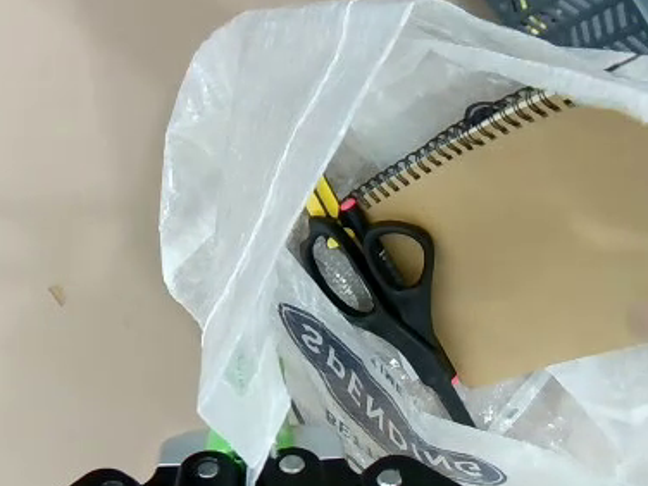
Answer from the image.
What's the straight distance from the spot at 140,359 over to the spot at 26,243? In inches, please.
Around 3.7 inches.

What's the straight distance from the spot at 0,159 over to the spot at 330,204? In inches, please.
Around 7.6 inches.

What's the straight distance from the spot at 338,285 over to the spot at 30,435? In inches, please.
Around 8.1 inches.

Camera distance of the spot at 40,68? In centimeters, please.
32.8 centimeters, roughly.

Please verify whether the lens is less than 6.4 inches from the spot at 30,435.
nope

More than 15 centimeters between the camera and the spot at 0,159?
yep

